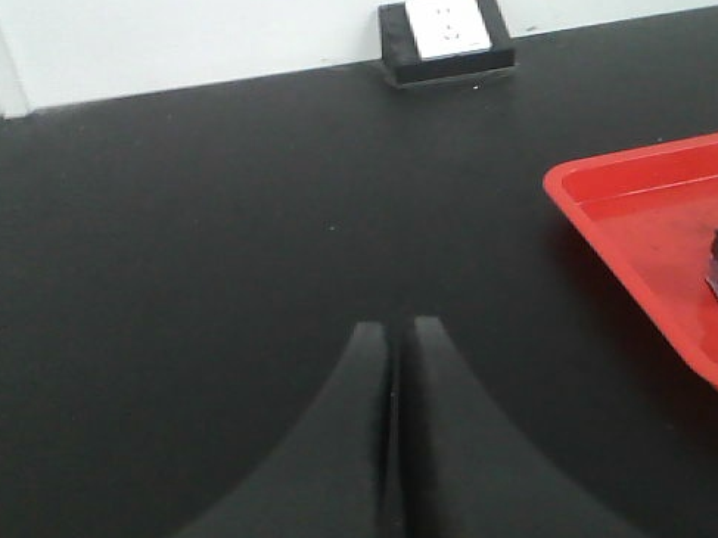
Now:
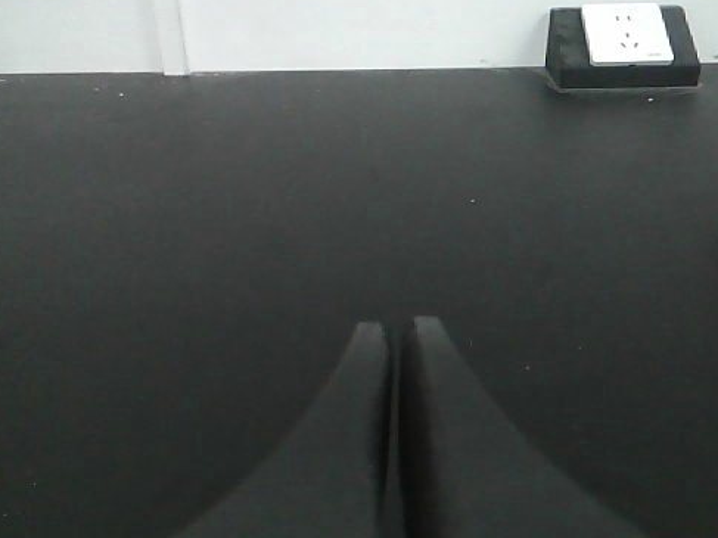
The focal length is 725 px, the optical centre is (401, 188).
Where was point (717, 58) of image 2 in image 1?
[529, 31]
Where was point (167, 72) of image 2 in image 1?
[8, 114]
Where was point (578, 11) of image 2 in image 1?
[403, 6]
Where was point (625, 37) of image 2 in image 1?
[447, 29]
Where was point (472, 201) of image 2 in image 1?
[330, 228]
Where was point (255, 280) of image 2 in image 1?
[148, 351]
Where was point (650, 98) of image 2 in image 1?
[476, 85]
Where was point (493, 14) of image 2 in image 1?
[325, 16]
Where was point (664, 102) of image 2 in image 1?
[487, 88]
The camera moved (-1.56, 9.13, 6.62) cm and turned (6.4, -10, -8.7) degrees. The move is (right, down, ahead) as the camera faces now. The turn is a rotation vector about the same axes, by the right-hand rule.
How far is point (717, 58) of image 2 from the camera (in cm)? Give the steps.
In image 1: (529, 31)
Lens distortion: small
With the camera's turn undone = (529, 31) rotated by (-6.4, 10, 8.7) degrees = (679, 140)
Disparity in y = 140 - 58 = 82 px
Pixels from centre = 140 - 188 = -48 px
Depth = (focal length · move down - pixels from centre · move ahead) / disparity = (725 · 9.13 - (-48) · 6.62) / 82 = (6619.25 - (-317.76)) / 82 = 6937.01 / 82 = 84.6 cm
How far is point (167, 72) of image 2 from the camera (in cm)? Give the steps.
In image 1: (8, 114)
Lens distortion: small
With the camera's turn undone = (8, 114) rotated by (-6.4, 10, 8.7) degrees = (169, 153)
Disparity in y = 153 - 72 = 81 px
Pixels from centre = 153 - 188 = -35 px
Depth = (focal length · move down - pixels from centre · move ahead) / disparity = (725 · 9.13 - (-35) · 6.62) / 81 = (6619.25 - (-231.7)) / 81 = 6850.95 / 81 = 84.6 cm
